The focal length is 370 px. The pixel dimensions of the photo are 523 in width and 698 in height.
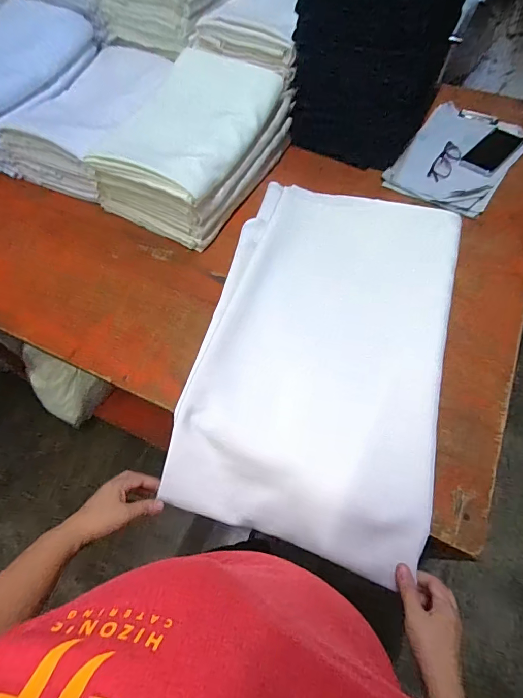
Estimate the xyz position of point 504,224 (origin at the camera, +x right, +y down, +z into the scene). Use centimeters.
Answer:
(50.7, -26.0, 77.8)

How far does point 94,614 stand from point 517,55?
2889 mm

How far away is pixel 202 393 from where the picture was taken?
599mm

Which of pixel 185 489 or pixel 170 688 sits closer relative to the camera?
pixel 170 688

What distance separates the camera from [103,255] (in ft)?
2.540

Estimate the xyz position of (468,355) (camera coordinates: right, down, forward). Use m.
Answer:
(0.345, 0.011, 0.622)

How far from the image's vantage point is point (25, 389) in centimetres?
142.5

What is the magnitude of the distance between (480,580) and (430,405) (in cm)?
110.3

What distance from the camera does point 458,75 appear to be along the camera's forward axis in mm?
2102

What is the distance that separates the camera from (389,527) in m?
0.522

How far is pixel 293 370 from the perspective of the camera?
0.638m

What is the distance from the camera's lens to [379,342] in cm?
64.1

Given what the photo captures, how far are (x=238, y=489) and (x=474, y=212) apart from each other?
0.744m

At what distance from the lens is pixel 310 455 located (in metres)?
0.596

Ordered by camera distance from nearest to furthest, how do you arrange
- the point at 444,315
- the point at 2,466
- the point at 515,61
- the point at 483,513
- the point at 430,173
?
the point at 483,513, the point at 444,315, the point at 430,173, the point at 2,466, the point at 515,61

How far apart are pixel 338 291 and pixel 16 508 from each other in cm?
148.8

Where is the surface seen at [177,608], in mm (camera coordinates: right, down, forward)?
(-46, 142, 204)

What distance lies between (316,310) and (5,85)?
86.3 cm

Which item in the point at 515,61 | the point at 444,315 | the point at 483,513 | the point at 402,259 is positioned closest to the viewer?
the point at 483,513

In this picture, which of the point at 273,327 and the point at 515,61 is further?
the point at 515,61

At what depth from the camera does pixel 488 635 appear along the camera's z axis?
3.856 feet

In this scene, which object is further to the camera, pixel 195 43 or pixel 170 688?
pixel 195 43

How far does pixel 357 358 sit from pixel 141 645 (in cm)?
52.3
